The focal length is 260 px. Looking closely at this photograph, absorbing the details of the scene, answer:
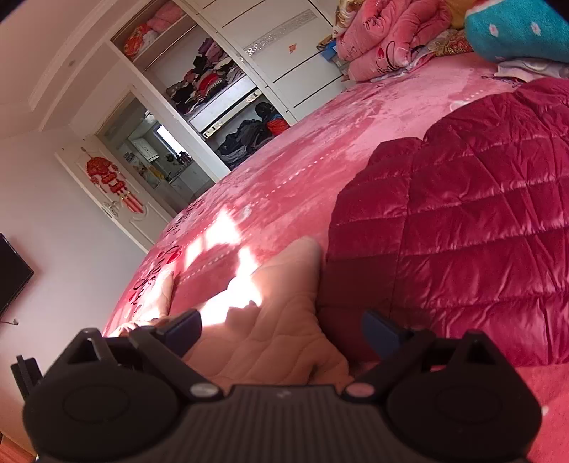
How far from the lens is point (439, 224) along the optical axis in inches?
6.68

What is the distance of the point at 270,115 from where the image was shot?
7.262 feet

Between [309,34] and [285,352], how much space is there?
2.510m

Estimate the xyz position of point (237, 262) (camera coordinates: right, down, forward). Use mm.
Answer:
(-82, 22, 458)

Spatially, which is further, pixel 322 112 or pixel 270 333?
pixel 322 112

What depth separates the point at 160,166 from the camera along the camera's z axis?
3797mm

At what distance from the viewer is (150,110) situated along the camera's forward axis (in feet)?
7.494

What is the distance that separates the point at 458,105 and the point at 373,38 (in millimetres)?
655

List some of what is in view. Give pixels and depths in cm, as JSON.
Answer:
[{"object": "padded jacket", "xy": [462, 221], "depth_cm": 15.4}]

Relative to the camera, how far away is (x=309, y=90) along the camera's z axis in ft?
6.609

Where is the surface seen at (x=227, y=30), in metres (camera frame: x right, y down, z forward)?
(-0.485, -1.896, 1.669)

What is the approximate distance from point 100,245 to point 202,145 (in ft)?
4.195

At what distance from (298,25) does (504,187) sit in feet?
8.091

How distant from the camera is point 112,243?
2044mm

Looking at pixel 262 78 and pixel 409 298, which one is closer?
pixel 409 298

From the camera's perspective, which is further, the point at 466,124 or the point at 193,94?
the point at 193,94

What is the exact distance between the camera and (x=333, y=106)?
3.507 feet

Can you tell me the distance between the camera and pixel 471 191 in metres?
0.158
